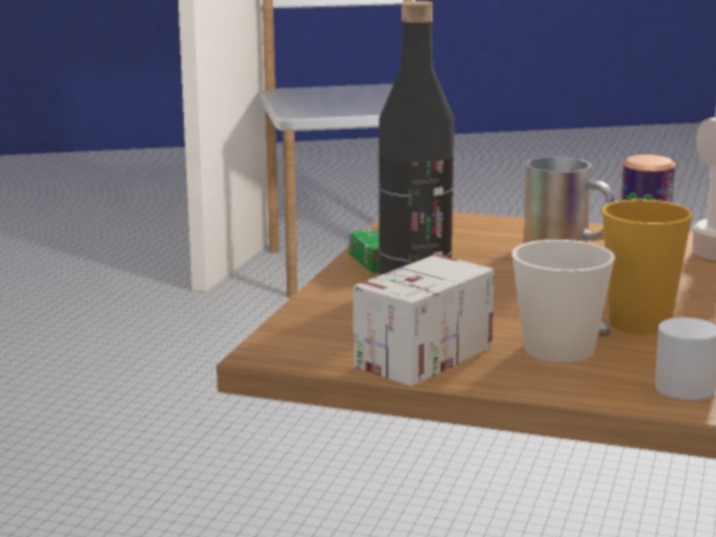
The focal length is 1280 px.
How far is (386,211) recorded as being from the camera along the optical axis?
128.3cm

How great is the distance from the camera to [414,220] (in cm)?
127.0

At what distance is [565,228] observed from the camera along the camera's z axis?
142.8cm

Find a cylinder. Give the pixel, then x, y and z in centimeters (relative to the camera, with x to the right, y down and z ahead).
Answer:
[687, 358], at (27.4, 7.5, 106.5)

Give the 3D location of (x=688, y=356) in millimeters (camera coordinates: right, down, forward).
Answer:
(275, 73, 1064)

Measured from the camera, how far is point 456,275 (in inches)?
45.27

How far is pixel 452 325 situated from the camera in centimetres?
113.5

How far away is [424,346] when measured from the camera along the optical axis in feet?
3.640

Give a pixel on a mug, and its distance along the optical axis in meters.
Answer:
(560, 199), 1.417 meters

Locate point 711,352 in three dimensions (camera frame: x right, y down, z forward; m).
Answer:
(0.294, 0.070, 1.067)

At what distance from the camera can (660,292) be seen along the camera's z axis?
3.946 ft

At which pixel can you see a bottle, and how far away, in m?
[415, 154], 1.249 m

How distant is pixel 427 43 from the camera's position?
4.071 ft
